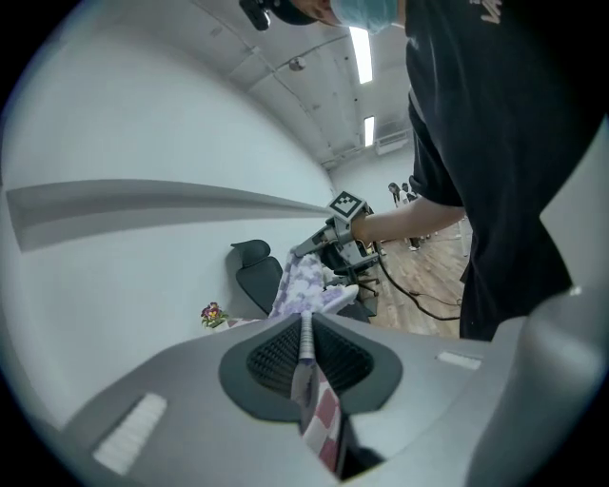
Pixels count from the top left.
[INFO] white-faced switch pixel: White-faced switch not found.
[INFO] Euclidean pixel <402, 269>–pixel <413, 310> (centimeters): 104.5
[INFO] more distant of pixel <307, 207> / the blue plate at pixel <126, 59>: Can't see any blue plate.
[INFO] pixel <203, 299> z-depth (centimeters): 61.8
